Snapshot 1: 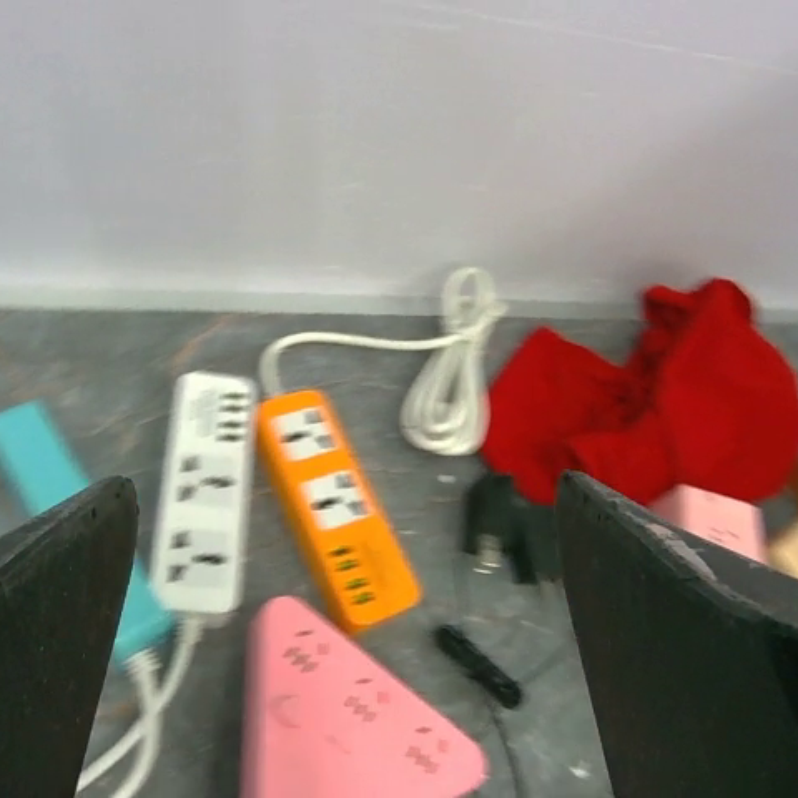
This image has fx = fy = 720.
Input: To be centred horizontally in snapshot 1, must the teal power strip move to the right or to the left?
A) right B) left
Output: A
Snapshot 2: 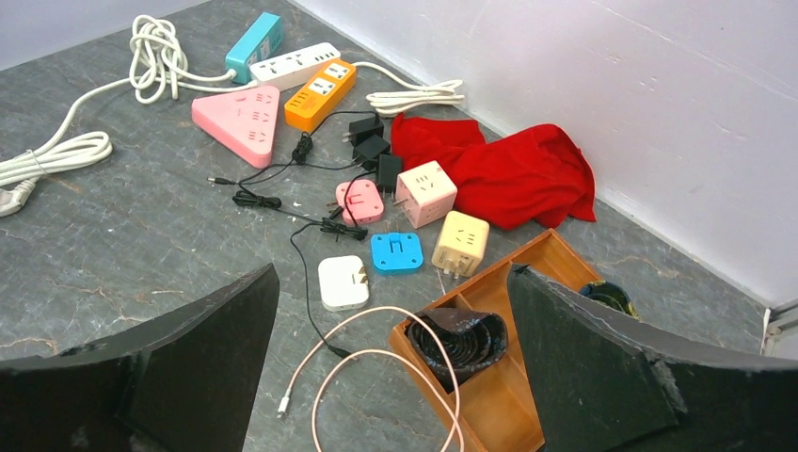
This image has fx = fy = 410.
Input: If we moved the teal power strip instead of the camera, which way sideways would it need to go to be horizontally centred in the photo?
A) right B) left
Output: A
